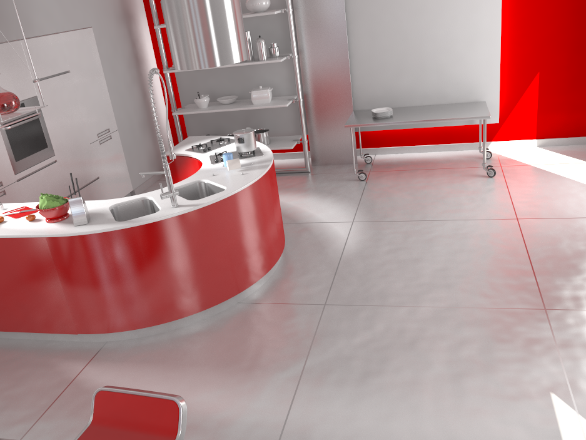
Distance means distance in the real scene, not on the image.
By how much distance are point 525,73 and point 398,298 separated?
3.93m

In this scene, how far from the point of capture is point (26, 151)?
5.18 meters

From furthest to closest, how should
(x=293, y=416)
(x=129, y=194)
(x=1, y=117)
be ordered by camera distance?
(x=129, y=194)
(x=1, y=117)
(x=293, y=416)

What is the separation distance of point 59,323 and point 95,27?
375 cm

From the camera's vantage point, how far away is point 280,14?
6639 millimetres

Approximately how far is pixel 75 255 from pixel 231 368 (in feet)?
4.19

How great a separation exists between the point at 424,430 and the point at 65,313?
8.35ft

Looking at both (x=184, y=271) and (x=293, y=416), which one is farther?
(x=184, y=271)

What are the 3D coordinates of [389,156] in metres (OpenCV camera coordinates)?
(1.26, -0.83, 7.22)

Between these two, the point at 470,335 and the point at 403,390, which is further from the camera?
the point at 470,335

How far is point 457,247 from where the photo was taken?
466 cm

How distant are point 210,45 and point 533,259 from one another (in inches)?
120

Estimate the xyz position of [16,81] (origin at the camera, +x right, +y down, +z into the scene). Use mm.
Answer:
(-2523, -1261, 5073)

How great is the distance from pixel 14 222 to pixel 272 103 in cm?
349

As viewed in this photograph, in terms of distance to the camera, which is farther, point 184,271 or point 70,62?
point 70,62

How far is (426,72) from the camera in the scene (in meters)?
6.52

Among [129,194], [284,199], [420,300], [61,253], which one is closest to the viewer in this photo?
[61,253]

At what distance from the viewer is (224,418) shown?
3.12 meters

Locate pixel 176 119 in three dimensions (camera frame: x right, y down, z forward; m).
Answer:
(-1.49, -1.29, 7.13)

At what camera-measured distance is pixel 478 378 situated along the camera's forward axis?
3.16 meters

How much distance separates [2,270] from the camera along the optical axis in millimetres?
3876

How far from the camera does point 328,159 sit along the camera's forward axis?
7163 millimetres

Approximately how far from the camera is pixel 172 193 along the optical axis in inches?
149
